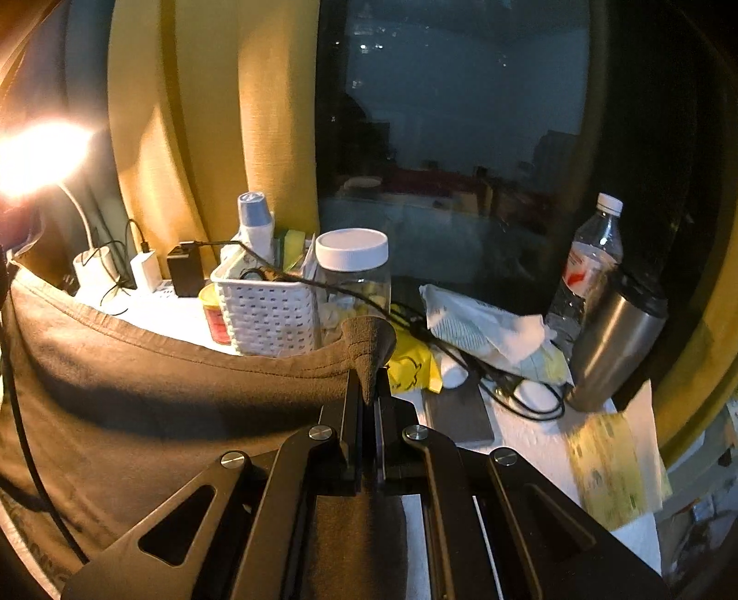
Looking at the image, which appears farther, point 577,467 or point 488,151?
point 488,151

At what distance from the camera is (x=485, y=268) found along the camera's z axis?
48.3cm

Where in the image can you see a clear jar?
(353, 273)

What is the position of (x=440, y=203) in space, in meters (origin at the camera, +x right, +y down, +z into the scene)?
(0.120, -0.157, 0.429)

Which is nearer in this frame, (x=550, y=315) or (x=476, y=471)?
(x=476, y=471)

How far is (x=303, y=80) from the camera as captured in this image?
186mm

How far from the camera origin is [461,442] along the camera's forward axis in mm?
227

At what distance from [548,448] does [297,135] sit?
0.386m

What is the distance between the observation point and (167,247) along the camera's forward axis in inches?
13.41

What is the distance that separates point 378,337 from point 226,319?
0.192 metres

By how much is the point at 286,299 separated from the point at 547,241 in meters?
0.471

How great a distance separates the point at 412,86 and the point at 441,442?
44.3cm

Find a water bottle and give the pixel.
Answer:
(590, 263)

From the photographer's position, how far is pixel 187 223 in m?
0.315

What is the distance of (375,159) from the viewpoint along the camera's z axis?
39.3 centimetres

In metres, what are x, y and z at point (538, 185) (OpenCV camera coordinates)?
(0.295, -0.198, 0.395)

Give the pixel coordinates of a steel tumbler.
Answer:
(618,332)

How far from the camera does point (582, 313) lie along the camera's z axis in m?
0.262

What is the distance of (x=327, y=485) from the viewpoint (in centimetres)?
6.3

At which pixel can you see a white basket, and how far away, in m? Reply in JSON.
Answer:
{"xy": [268, 314], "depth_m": 0.250}

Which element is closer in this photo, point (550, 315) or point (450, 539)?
point (450, 539)
